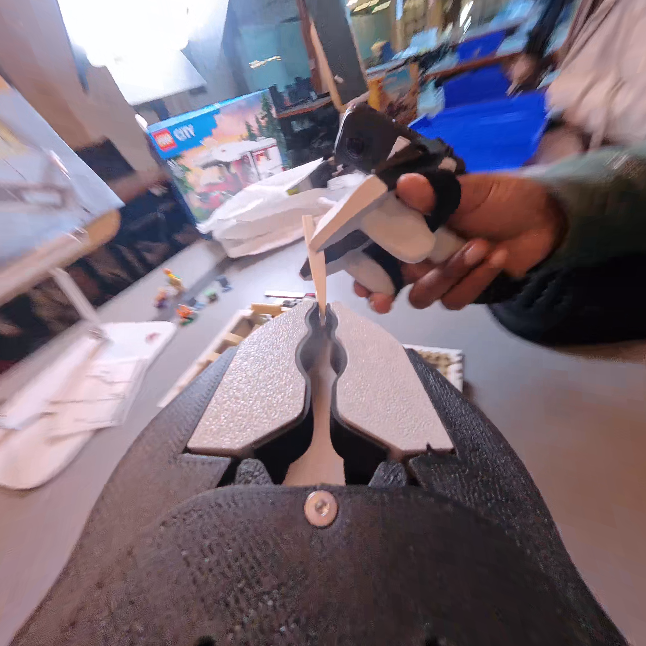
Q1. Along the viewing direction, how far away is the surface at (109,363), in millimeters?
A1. 354

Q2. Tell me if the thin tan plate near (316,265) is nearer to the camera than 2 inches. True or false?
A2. False.

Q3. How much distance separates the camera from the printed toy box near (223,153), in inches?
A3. 22.7

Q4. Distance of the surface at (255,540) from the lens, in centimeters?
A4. 4.6

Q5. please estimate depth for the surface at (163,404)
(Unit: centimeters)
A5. 29.6

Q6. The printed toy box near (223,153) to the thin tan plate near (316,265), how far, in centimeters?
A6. 57.9

